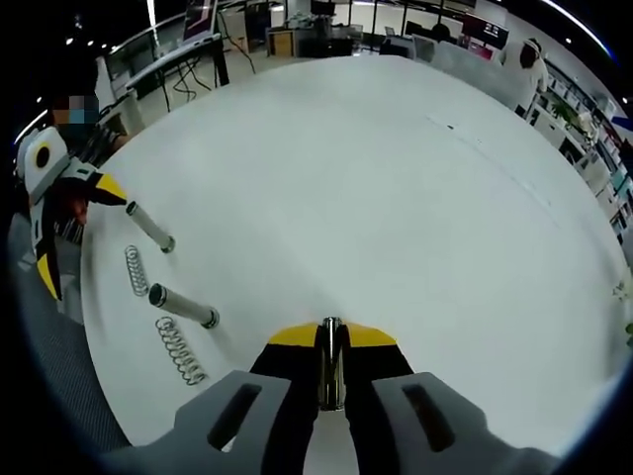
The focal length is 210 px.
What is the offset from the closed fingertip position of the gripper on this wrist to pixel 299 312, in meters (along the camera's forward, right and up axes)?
(0.002, -0.020, 0.013)

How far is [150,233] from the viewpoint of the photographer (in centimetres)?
13.0

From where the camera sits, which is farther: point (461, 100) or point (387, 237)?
point (461, 100)

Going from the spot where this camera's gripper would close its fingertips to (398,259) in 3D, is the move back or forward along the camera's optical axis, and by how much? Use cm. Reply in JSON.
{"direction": "forward", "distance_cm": 2.1}

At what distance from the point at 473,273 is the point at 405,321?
7.4 cm

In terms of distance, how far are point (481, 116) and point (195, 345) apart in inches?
24.55

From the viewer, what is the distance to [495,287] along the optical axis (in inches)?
5.07

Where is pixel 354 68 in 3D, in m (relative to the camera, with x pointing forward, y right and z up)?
(0.430, 0.083, 0.448)

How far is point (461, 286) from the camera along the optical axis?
132 mm

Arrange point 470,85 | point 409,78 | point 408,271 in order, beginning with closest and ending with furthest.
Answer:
point 408,271 → point 409,78 → point 470,85

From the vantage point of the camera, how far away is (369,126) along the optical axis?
0.25 metres

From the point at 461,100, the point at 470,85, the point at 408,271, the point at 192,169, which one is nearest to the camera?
the point at 408,271

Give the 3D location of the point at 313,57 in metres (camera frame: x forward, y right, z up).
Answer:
(3.213, -0.224, 3.698)

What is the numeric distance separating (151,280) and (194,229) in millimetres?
63

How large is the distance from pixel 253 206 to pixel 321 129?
14.2 cm

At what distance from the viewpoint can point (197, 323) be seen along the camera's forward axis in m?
0.12

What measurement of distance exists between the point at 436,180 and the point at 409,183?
0.04 meters

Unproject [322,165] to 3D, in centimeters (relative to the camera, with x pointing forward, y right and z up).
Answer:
(20.2, -0.1, 6.9)

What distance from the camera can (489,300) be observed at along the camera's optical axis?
0.405 feet

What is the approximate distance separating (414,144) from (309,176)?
0.477 feet

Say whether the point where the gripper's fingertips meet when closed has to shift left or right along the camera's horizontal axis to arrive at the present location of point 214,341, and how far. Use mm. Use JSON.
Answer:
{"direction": "left", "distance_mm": 77}

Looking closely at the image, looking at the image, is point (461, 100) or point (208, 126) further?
point (461, 100)

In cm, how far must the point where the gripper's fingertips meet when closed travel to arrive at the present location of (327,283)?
3.2

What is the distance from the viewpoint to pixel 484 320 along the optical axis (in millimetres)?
115

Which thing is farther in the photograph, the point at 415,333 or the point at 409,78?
the point at 409,78

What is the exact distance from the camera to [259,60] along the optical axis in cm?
287.3

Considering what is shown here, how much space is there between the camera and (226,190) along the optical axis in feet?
0.61
